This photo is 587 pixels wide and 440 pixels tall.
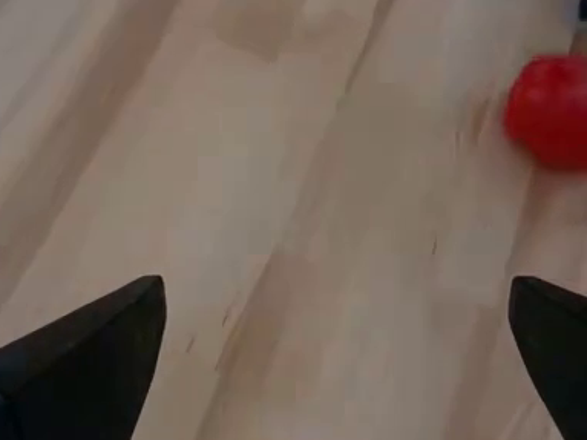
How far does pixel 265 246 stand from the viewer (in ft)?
0.897

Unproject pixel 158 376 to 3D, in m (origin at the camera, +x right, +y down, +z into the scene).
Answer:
(-0.067, 0.078, 0.247)

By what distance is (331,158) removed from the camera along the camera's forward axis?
0.293 meters

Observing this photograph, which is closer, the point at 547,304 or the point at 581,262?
the point at 547,304

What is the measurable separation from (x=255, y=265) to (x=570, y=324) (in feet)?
0.645

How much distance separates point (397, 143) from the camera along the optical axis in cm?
30.4

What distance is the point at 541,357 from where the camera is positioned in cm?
9.5

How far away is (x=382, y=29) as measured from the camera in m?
0.322

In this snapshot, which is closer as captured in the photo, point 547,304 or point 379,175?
point 547,304

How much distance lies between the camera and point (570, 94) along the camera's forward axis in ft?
0.937

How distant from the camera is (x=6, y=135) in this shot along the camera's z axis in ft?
0.861

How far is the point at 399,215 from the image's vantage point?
29.2cm

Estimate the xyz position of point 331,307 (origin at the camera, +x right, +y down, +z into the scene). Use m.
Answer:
(0.021, 0.048, 0.271)

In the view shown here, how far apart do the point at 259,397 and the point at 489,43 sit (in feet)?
0.895

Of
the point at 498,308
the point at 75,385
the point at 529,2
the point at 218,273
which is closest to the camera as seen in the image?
the point at 75,385

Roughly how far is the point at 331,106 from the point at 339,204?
0.062 metres

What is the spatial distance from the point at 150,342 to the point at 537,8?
36.9 centimetres

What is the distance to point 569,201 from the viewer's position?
0.317 meters

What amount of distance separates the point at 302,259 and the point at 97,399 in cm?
20.0

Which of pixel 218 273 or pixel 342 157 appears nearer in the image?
pixel 218 273

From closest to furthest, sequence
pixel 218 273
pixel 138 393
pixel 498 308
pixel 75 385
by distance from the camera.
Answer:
pixel 75 385
pixel 138 393
pixel 218 273
pixel 498 308

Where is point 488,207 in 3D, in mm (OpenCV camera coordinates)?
(120, -8, 304)

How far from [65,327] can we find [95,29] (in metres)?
0.255
